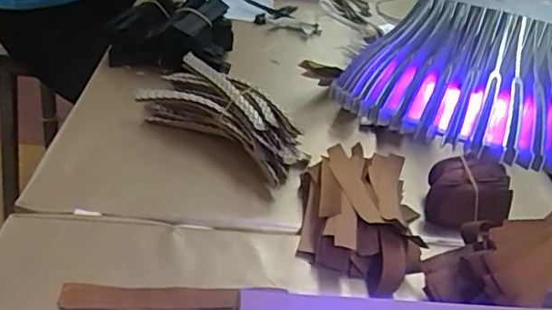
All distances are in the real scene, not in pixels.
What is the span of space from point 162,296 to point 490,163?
12.25 inches

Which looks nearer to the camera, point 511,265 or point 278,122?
point 511,265

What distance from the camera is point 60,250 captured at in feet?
1.50

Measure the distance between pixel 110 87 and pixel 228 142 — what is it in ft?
0.62

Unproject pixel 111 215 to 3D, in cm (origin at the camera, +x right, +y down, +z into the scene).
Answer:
(-14.3, 5.3, 49.1)

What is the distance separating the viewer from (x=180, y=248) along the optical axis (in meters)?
0.47

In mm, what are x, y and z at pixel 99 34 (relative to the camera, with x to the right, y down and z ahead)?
(-303, -208, 973)

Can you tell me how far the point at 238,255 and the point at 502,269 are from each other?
201 millimetres

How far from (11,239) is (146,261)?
0.11m

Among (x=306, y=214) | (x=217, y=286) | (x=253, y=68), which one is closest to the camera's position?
(x=217, y=286)

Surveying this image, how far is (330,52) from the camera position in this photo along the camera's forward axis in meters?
0.77

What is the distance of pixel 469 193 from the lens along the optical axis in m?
0.50

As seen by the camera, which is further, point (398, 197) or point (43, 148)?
point (43, 148)

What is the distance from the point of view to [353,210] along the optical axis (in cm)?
47.8

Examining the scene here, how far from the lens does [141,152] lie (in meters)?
0.57

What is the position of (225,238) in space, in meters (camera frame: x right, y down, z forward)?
(-0.043, 0.071, 0.483)

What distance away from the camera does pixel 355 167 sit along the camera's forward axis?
52.4 cm

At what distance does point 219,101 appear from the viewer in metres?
0.58

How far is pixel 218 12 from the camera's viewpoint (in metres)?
0.78

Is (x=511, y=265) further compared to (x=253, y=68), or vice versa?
(x=253, y=68)

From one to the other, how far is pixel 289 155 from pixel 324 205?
0.10 meters

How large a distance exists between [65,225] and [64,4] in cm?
61.8

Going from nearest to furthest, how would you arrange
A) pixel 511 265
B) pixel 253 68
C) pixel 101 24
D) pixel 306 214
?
pixel 511 265
pixel 306 214
pixel 253 68
pixel 101 24
